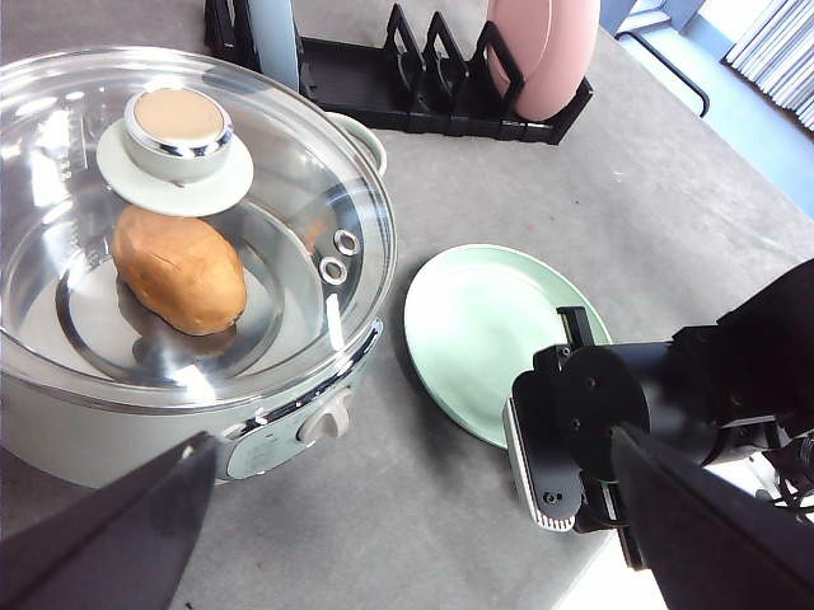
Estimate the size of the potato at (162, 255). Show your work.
Physical size ≈ 8.7 cm
Opposite edges: (117, 222), (240, 311)
Size in pixels = √((240 - 117)² + (311 - 222)²) = 152 px
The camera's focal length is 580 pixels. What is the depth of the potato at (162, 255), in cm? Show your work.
Depth = focal length × physical size / size in pixels = 580 × 8.7 / 152 = 33.2 cm
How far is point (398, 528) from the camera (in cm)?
39.7
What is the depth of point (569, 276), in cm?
60.2
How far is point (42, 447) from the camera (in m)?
0.29
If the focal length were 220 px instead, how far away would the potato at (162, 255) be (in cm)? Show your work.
Depth = focal length × physical size / size in pixels = 220 × 8.7 / 152 = 12.6 cm
